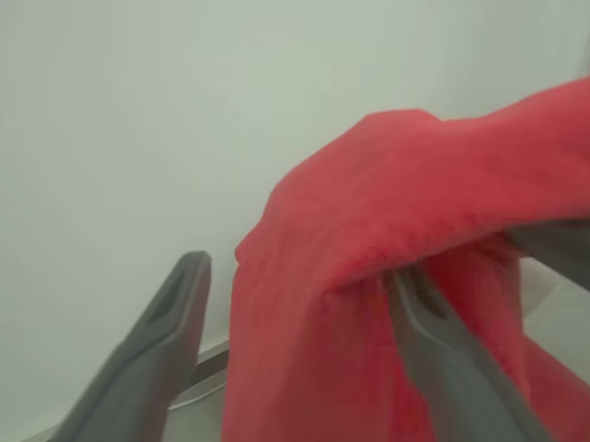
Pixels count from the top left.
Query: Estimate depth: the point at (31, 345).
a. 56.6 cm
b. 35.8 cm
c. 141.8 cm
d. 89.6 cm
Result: a
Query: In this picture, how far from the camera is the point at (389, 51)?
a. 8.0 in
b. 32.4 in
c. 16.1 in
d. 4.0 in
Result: b
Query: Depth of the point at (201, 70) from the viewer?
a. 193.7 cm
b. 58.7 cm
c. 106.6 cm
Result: b
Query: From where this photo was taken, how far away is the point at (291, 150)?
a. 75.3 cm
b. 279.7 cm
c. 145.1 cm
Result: a
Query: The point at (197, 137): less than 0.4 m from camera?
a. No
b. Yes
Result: a
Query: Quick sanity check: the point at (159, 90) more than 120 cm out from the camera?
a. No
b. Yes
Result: a
